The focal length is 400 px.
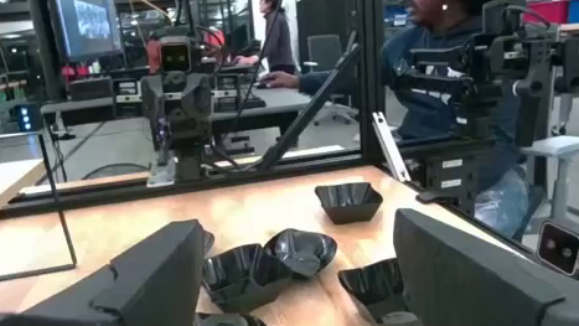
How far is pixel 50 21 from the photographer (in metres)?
1.014

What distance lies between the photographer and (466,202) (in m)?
0.891

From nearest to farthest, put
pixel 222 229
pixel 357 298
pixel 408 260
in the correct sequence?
pixel 408 260
pixel 357 298
pixel 222 229

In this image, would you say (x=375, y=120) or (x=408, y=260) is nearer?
(x=408, y=260)

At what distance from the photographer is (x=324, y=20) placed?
14.652ft

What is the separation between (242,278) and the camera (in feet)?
1.433

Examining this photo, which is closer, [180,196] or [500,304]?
[500,304]

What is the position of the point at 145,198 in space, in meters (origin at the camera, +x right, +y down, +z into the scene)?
(-0.263, 0.066, 0.714)

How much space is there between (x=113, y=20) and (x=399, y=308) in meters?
1.463

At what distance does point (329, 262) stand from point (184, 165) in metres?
0.399

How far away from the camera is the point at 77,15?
108.2 centimetres

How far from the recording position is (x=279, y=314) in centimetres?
39.3

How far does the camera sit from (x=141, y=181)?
76.3 cm

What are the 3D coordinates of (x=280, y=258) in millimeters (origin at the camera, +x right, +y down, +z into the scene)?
(-11, 109, 463)

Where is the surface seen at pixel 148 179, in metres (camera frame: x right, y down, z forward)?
(-0.274, 0.031, 0.758)

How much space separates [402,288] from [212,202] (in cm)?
37.4

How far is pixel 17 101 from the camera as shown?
4.378 metres

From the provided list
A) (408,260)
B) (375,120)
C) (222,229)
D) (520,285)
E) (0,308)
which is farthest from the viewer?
(375,120)

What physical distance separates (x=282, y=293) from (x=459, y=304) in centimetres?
36.4

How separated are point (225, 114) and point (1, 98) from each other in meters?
4.546

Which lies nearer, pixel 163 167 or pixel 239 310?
pixel 239 310

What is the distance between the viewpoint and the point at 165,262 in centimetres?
7.5

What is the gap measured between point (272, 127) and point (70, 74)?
605 millimetres
